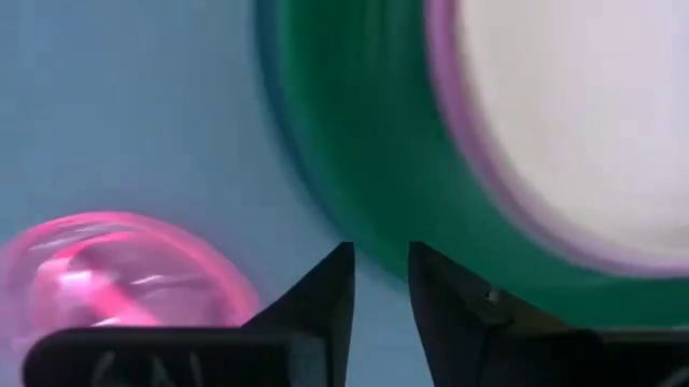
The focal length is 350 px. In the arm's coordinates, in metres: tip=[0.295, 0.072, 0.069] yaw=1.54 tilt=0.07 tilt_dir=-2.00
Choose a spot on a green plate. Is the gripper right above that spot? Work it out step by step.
Green plate: at (393, 182)
Where the gripper would land: (376, 191)
Error right in the image ≈ 0.008 m
Error up in the image ≈ 0.005 m
Image right, in the arm's axes = (cos(yaw), sin(yaw)) = (cos(1.54), sin(1.54)) = (0.031, 1.000)
Image up, in the arm's axes = (-sin(yaw), cos(yaw)) = (-1.000, 0.031)
Move = error right × image right + error up × image up = 0.008 × (0.031, 1.000) + 0.005 × (-1.000, 0.031) = (-0.005, 0.008) m
Goal = tip + move = (0.295, 0.072) + (-0.005, 0.008) = (0.290, 0.080) m
Length of the move = √((-0.005)² + 0.008²) = 0.009 m
Lined up (within 0.02 m)? 0.009 < 0.02, so yes
